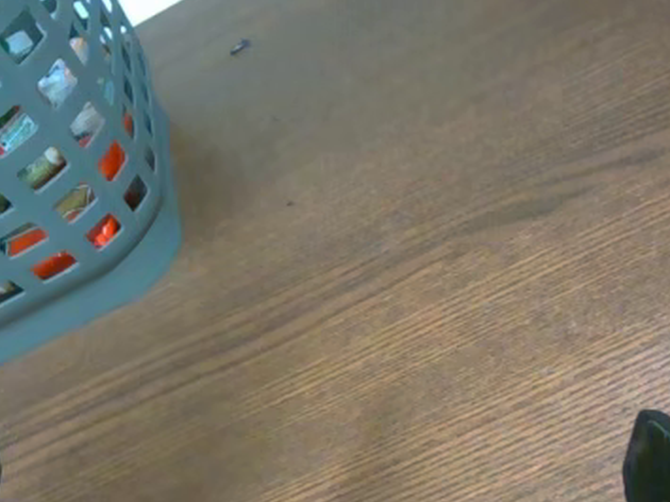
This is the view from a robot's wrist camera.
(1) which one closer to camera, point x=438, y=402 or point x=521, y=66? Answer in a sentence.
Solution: The nearer to the camera, of point x=438, y=402 and point x=521, y=66, is point x=438, y=402.
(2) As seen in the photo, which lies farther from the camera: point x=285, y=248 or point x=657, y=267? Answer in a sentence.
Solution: For point x=285, y=248 versus point x=657, y=267, the deeper object is point x=285, y=248.
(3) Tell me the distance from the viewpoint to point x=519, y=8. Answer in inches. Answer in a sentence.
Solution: Measured from the camera, point x=519, y=8 is 14.5 in away.
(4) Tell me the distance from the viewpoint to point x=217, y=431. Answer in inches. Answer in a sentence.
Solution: In camera coordinates, point x=217, y=431 has a depth of 10.4 in.
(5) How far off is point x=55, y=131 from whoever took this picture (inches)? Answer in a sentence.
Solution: Measured from the camera, point x=55, y=131 is 10.0 in away.
